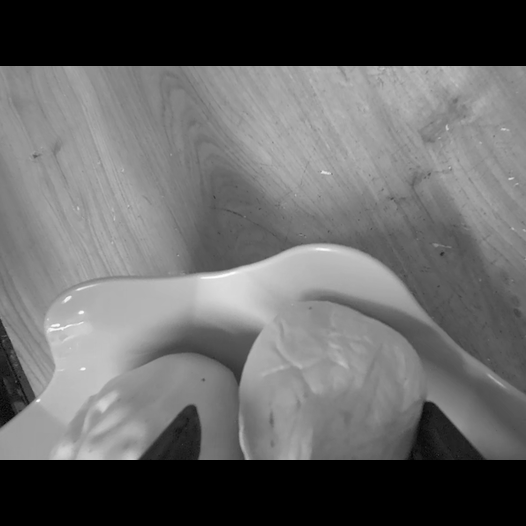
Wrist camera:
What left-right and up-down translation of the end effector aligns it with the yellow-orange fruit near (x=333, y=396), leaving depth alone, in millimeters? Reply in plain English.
Go 7 millimeters to the right and 21 millimeters up.
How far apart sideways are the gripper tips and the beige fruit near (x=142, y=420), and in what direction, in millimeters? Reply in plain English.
My estimate is 51 millimeters to the left.
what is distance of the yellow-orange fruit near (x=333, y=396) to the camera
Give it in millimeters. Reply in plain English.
The depth is 77 millimeters.
